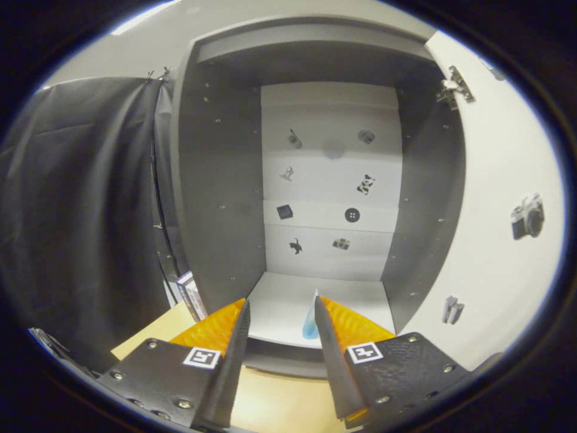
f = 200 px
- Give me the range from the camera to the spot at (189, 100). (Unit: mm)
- 185 millimeters
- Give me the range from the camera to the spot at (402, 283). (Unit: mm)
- 337 millimeters
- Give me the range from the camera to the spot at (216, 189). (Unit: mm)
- 286 millimeters
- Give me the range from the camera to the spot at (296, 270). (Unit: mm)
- 549 millimeters
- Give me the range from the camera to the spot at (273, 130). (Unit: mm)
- 450 millimeters
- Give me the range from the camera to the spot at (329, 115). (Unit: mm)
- 410 millimeters
